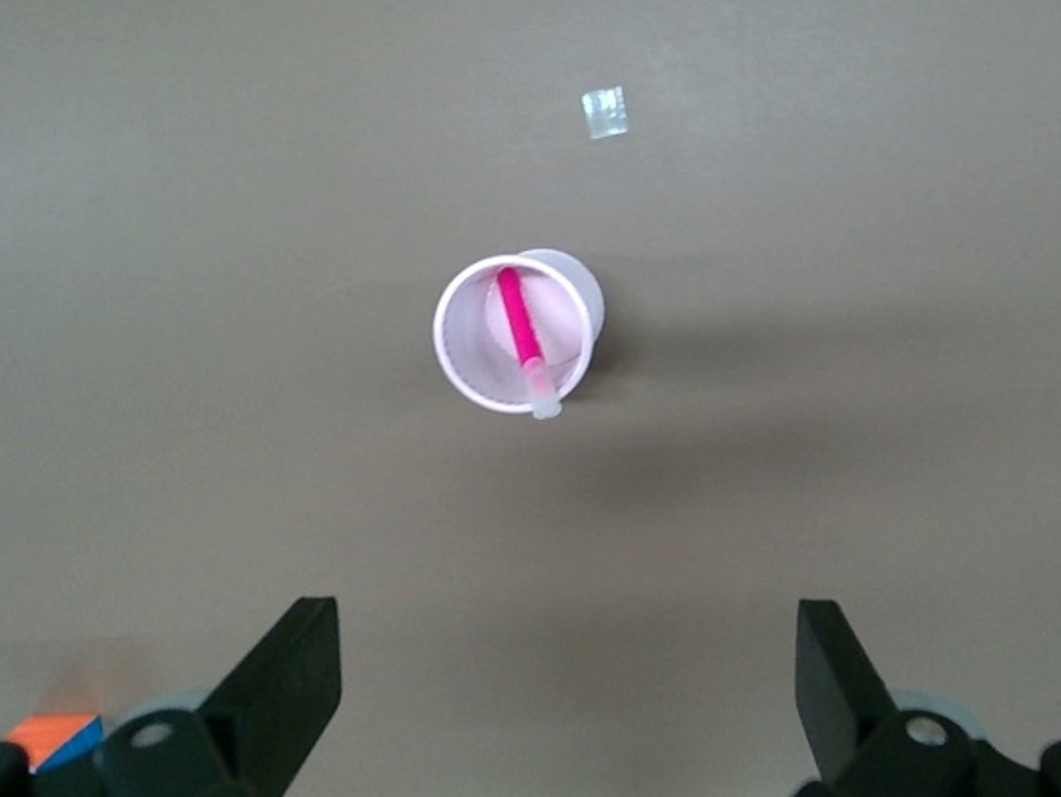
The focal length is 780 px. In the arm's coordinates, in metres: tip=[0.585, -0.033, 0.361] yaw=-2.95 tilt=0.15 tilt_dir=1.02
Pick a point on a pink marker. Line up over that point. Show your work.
Pink marker: pixel (544, 400)
Spot straight below the gripper: (658, 309)
Gap right in the picture ≈ -0.058 m
Gap up in the picture ≈ -0.033 m
Picture right, in the arm's axes = (cos(yaw), sin(yaw)) = (cos(-2.95), sin(-2.95)) = (-0.982, -0.190)
Picture up, in the arm's axes = (-sin(yaw), cos(yaw)) = (0.190, -0.982)
Move = gap right × picture right + gap up × picture up = -0.058 × (-0.982, -0.190) + (-0.033) × (0.190, -0.982) = (0.051, 0.043) m
Target = tip + move = (0.585, -0.033) + (0.051, 0.043) = (0.636, 0.010) m
Distance to move = √(0.051² + 0.043²) = 0.067 m
Already lined up (within 0.02 m)? 0.067 ≥ 0.02, so no
